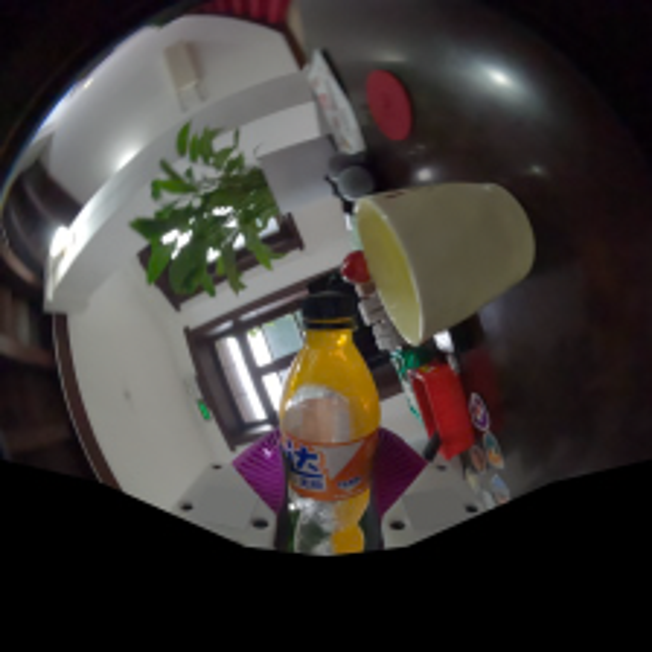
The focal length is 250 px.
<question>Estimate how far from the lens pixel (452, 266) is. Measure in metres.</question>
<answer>Roughly 0.10 m from the viewpoint.</answer>
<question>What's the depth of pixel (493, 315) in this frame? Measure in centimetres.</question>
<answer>About 19 cm from the camera.</answer>
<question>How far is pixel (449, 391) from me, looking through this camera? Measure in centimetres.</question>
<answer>It's about 31 cm away.</answer>
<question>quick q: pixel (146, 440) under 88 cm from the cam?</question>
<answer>nope</answer>
